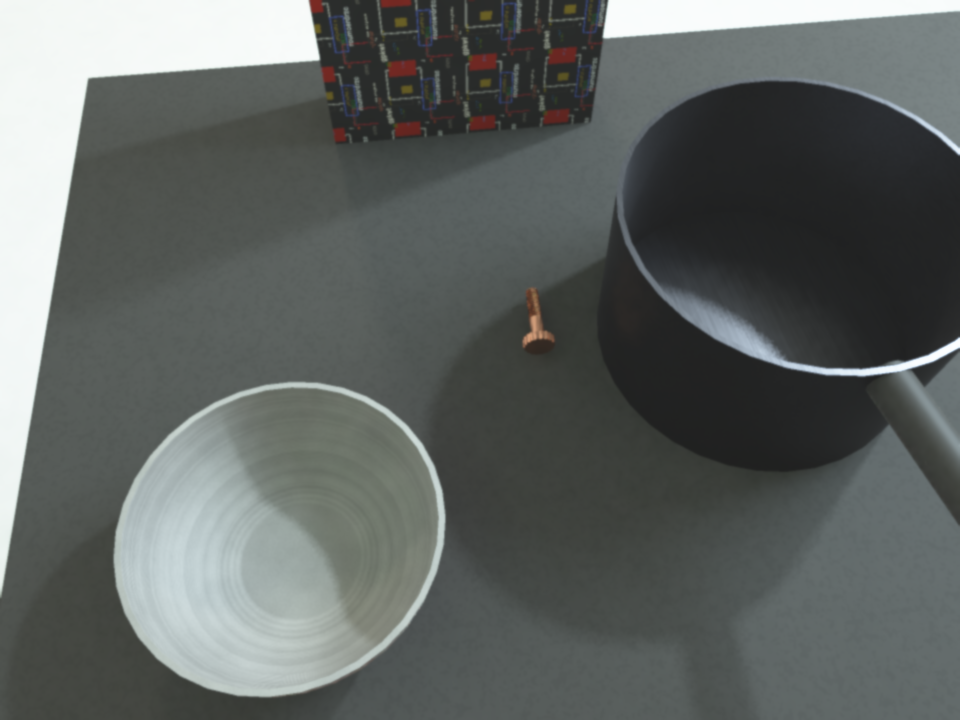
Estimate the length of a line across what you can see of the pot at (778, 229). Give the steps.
True size ≈ 22.7 cm
Edge pixels: (778, 77), (778, 471)
Size in pixels = 471 - 77 = 394 px
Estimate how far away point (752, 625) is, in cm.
45.6
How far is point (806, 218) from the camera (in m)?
0.583
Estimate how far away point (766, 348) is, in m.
0.540
